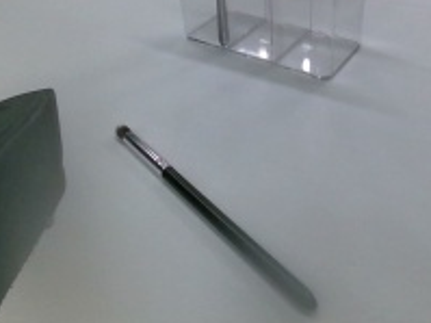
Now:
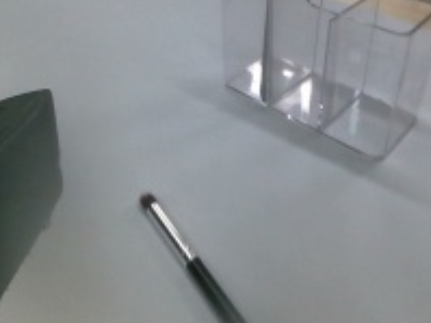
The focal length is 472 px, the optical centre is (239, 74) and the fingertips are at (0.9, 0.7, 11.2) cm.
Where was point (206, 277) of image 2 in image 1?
[179, 179]
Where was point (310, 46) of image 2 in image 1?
out of view
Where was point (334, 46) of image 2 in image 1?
out of view
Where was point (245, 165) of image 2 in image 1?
[209, 97]
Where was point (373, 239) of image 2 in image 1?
[326, 140]
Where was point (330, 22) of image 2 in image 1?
out of view
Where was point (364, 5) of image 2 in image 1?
out of view
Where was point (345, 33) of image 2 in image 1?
out of view
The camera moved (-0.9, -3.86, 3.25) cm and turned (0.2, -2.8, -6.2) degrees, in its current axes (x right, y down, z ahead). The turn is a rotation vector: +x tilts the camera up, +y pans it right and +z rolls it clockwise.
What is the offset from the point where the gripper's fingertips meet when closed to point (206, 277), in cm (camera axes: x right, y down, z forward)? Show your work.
In image 1: (179, 179)
Lens distortion: small
Without the rotation = (179, 179) rotated by (-0.2, 2.8, 6.2) degrees = (191, 174)
Disparity in y = 174 - 277 = -103 px
Pixels from centre = 174 - 74 = 100 px
Depth = (focal length · move down - pixels from centre · move ahead) / disparity = (472 · (-3.86) - 100 · 3.25) / (-103) = (-1821.92 - 325) / (-103) = -2146.92 / (-103) = 20.8 cm
Right of the camera = (x - centre x) · depth / focal length = (206 - 239) · 20.8 / 472 = -1.5 cm
Down from the camera = (y - centre y) · depth / focal length = (277 - 74) · 20.8 / 472 = 8.9 cm
Offset = (right, down, depth) - fingertips = (-1.5, 8.9, 20.8) - (0.9, 0.7, 11.2) = (-2.4, 8.2, 9.6) cm
Would the fingertips close on that exact spot? no
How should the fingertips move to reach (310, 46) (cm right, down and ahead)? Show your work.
In image 1: out of view, so can't triangulate
Depth by eye ≈ 27.3 cm
Right of the camera = (x - centre x) · depth / focal length = (310 - 239) · 27.3 / 472 = 4.1 cm
Down from the camera = (y - centre y) · depth / focal length = (46 - 74) · 27.3 / 472 = -1.6 cm
Offset = (right, down, depth) - fingertips = (4.1, -1.6, 27.3) - (0.9, 0.7, 11.2) = (3.2, -2.3, 16.1) cm
Would the fingertips close on that exact spot? no
